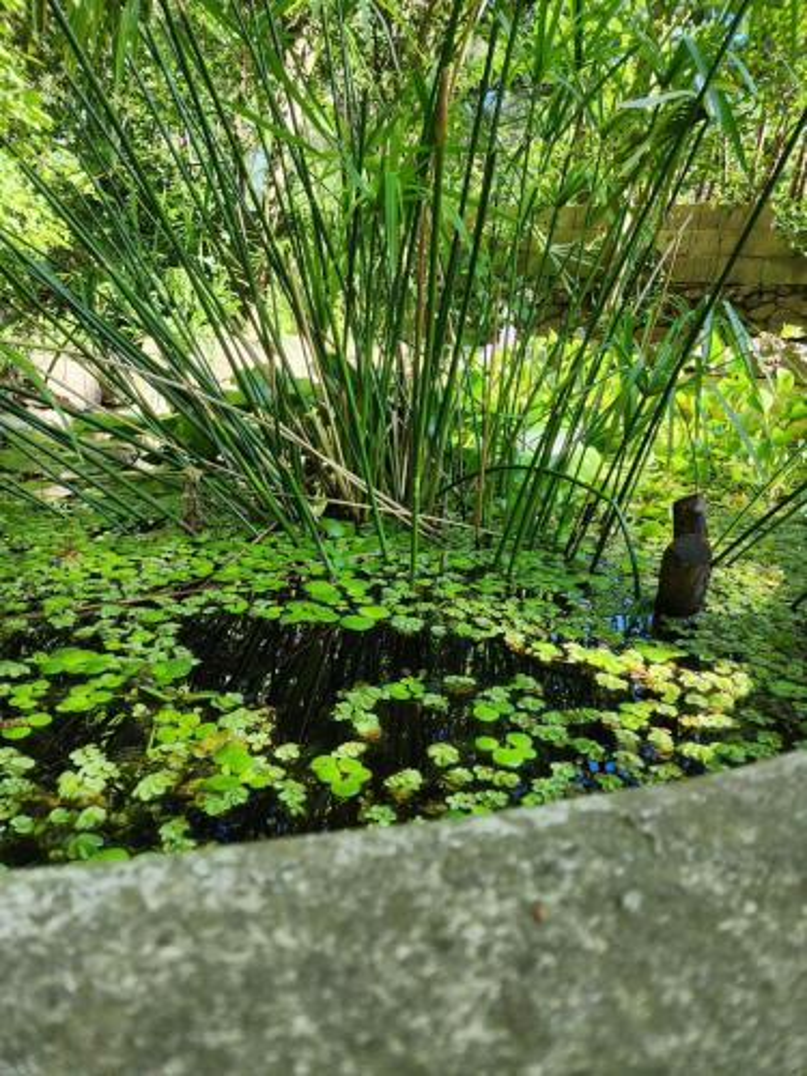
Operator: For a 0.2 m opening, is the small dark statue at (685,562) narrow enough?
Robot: yes
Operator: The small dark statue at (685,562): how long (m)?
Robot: 0.17
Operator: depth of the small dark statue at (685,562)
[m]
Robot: 1.39
